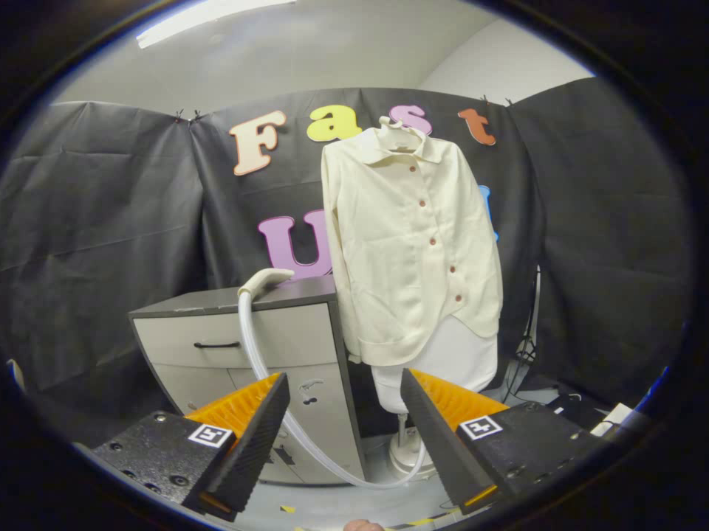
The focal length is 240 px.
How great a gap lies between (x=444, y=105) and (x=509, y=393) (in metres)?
1.978

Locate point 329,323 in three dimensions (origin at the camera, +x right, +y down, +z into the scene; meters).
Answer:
(-0.049, 0.129, 0.455)

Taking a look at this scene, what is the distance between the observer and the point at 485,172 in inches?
36.98

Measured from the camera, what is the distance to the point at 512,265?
3.147 feet

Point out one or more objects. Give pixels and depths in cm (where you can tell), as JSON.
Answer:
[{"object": "cream button-front shirt", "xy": [411, 243], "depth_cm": 51.7}, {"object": "white hanger", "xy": [401, 133]}, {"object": "white dress form", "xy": [456, 361], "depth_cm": 52.5}]

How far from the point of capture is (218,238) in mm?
884

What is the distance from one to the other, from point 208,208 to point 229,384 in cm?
79.0

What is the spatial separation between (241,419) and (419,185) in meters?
0.577

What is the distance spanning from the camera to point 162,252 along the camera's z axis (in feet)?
2.156

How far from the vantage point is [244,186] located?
0.898m

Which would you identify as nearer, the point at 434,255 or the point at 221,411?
the point at 221,411

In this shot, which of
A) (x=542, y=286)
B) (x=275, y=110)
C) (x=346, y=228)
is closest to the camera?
(x=346, y=228)

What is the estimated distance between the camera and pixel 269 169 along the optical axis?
2.939 ft

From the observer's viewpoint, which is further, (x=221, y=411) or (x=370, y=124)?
(x=370, y=124)

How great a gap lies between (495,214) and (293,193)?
35.06 inches

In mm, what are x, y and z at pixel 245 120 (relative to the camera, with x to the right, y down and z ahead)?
(-493, -789, 848)

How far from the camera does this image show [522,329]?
1051 millimetres

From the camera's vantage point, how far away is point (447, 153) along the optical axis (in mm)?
565
